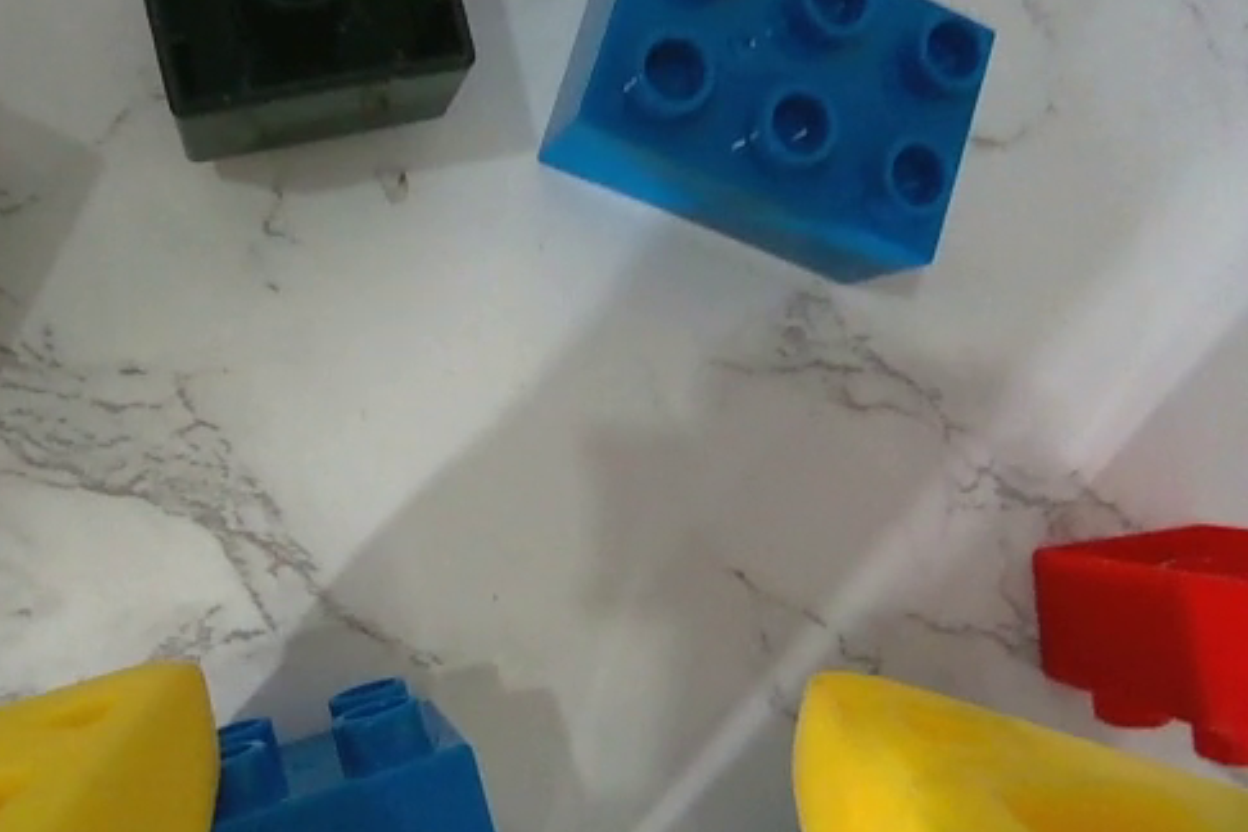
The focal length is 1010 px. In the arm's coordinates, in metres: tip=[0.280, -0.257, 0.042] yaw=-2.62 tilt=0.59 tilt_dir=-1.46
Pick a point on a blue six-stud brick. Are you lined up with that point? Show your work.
Blue six-stud brick: at (769, 75)
Spot straight below the gripper: (438, 643)
Offset right in the picture ≈ 0.034 m
Offset up in the picture ≈ 0.069 m
Picture right, in the arm's axes = (cos(yaw), sin(yaw)) = (cos(-2.62), sin(-2.62)) = (-0.867, -0.498)
Picture up, in the arm's axes = (-sin(yaw), cos(yaw)) = (0.498, -0.867)
Move = offset right × picture right + offset up × picture up = 0.034 × (-0.867, -0.498) + 0.069 × (0.498, -0.867) = (0.005, -0.077) m
Goal = tip + move = (0.280, -0.257) + (0.005, -0.077) = (0.285, -0.334) m
Length of the move = √(0.005² + (-0.077)²) = 0.077 m
Lined up (within 0.02 m)? 0.077 ≥ 0.02, so no
